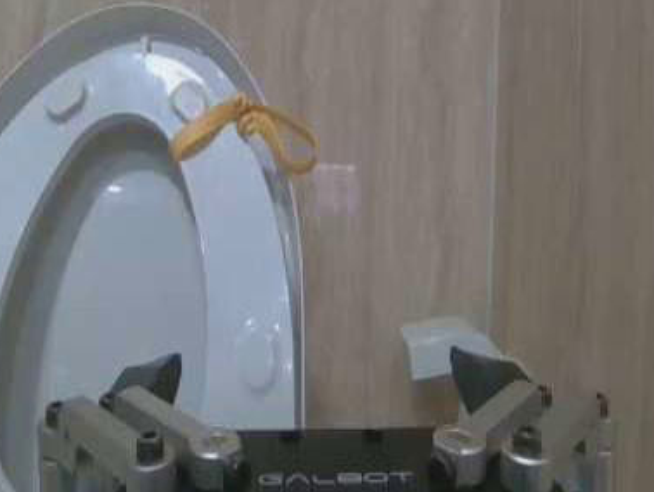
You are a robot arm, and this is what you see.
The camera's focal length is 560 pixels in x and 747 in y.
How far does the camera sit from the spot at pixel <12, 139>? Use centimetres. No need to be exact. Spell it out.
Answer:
Fifty-six centimetres.
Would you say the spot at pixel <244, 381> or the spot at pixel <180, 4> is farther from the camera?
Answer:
The spot at pixel <180, 4>.
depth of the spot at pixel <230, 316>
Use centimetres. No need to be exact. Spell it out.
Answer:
Fifty-two centimetres.
